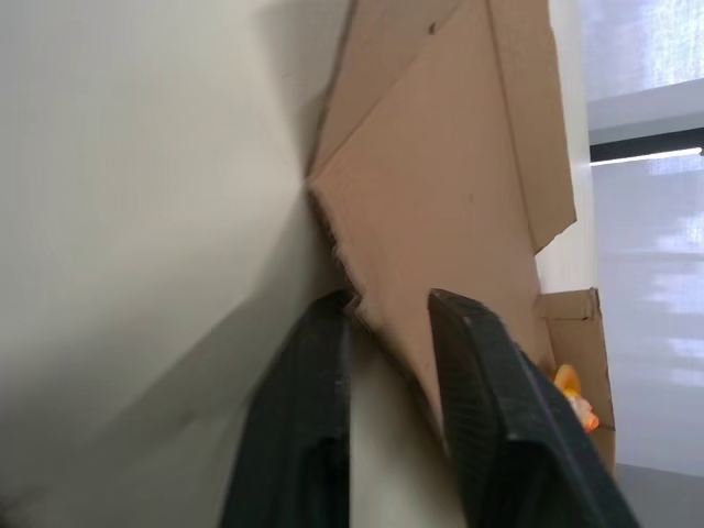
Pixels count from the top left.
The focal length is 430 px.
Looking at the spot at x=243, y=133 and the spot at x=535, y=187, the camera sits closer to the spot at x=243, y=133.
The distance between the lens and the spot at x=235, y=463 is 2.3 inches.
From the lens, the spot at x=293, y=234 is about 3.6 inches away.
distance from the spot at x=293, y=234 to the spot at x=199, y=420 is roughly 1.6 inches
From the look of it, the spot at x=199, y=420 is 2.9 inches from the camera.
